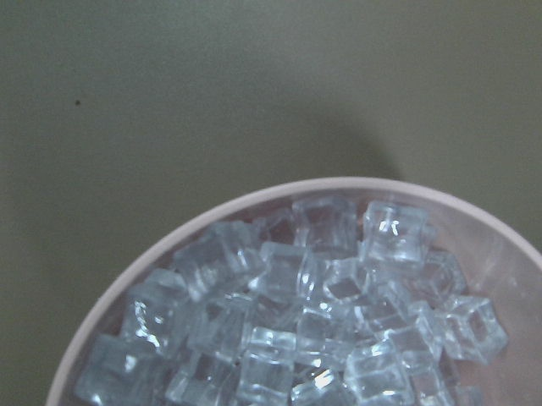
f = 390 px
Between the spot at pixel column 273, row 241 and the spot at pixel column 35, row 136, the object deeper in the scene is the spot at pixel column 35, row 136.
Measured from the camera, the closer of the spot at pixel column 293, row 210 and the spot at pixel column 40, row 320 is the spot at pixel column 293, row 210.
The estimated distance from the spot at pixel column 208, row 200 to the spot at pixel column 293, row 210 is 6.8 cm.
The spot at pixel column 40, row 320 lies at a distance from the spot at pixel column 35, row 136 of about 10.1 cm.
The spot at pixel column 107, row 276 is at a depth of 21.6 cm.
